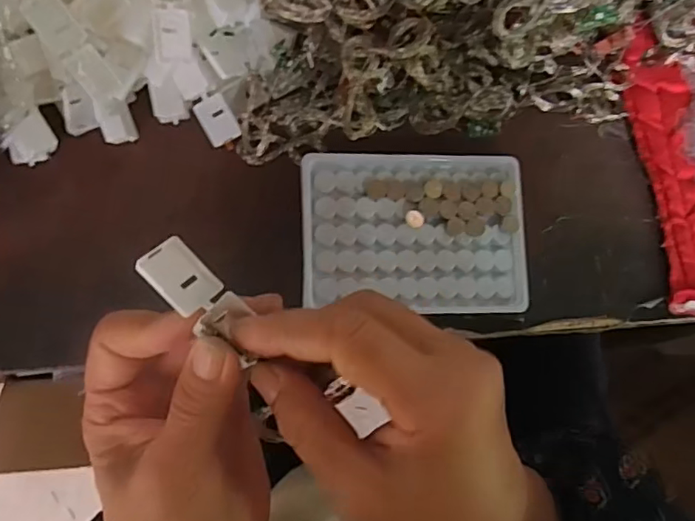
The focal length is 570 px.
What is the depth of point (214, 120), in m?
0.333
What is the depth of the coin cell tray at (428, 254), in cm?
33.6
